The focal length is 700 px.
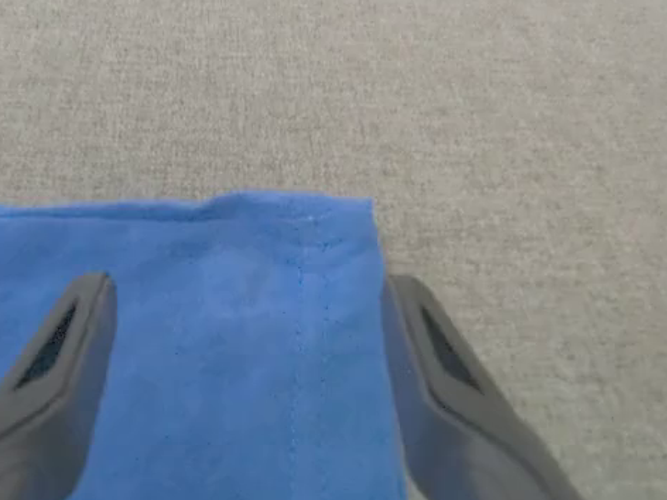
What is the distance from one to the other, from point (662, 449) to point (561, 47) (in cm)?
14.1

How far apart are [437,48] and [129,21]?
0.326ft

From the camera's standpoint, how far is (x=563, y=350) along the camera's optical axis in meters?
0.155

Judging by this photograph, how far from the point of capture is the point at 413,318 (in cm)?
9.8

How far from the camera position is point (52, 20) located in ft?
0.687

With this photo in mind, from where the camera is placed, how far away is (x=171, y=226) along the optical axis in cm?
15.4

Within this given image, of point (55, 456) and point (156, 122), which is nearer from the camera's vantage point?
point (55, 456)

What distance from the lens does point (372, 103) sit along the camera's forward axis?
200 mm

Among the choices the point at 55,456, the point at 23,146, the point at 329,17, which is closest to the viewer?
the point at 55,456

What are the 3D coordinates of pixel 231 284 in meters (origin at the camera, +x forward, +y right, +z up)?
(0.147, -0.022, -0.007)

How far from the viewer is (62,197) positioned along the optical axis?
0.522ft

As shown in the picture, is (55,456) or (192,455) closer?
(55,456)

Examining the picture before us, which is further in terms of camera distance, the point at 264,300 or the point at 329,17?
the point at 329,17

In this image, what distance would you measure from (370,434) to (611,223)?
89 mm

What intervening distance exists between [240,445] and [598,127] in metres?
0.141

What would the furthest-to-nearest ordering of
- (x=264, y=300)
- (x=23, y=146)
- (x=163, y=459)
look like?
(x=23, y=146) > (x=264, y=300) > (x=163, y=459)

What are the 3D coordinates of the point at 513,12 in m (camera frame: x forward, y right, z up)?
(0.250, 0.063, 0.084)

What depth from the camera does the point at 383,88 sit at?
20.6 centimetres

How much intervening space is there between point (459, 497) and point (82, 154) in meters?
0.127

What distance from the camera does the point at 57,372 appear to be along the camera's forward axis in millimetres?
82

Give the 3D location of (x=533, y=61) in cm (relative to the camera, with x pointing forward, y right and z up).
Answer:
(22.8, 6.3, 6.0)

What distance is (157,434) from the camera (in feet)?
0.418
